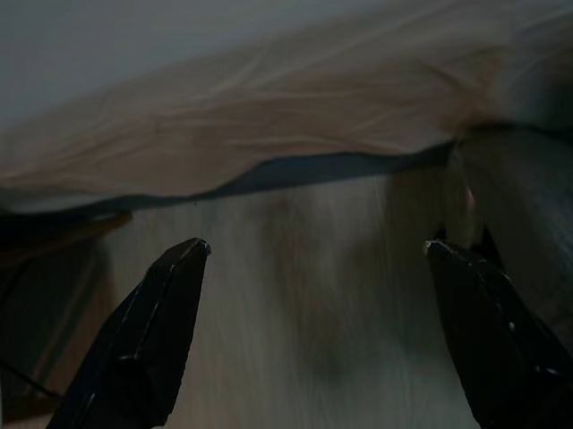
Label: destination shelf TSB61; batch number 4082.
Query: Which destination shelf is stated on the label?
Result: The destination shelf stated on the label is TSB61.
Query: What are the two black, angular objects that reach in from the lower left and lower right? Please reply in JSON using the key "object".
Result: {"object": "gripper fingers"}
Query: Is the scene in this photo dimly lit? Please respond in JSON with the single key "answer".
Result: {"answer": "yes"}
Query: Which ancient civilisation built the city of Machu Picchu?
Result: Machu Picchu was built by the Inca civilisation.
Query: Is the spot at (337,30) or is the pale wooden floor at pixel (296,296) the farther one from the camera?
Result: the pale wooden floor at pixel (296,296)
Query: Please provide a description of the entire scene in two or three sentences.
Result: The photo shows a dark indoor scene, with a pale, wrinkled fabric hanging across the upper part of the view above a pale floor. Two black gripper fingers extend into the view from the lower left and lower right. A greyish form is visible along the right side, and some brownish shapes lie at the left edge.
